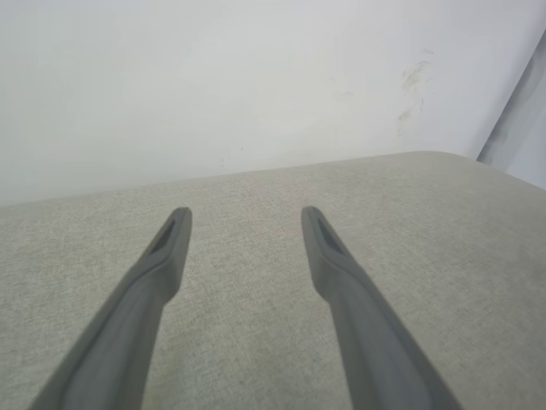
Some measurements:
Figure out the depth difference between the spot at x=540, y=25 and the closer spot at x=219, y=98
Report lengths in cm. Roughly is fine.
29 centimetres
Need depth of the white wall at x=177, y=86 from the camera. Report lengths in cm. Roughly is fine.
41 centimetres
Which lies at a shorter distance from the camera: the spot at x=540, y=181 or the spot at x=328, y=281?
The spot at x=328, y=281
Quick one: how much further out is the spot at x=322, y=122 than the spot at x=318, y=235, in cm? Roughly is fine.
50 centimetres
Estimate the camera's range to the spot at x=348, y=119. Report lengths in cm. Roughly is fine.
62 centimetres
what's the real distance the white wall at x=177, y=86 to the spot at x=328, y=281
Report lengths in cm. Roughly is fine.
42 centimetres
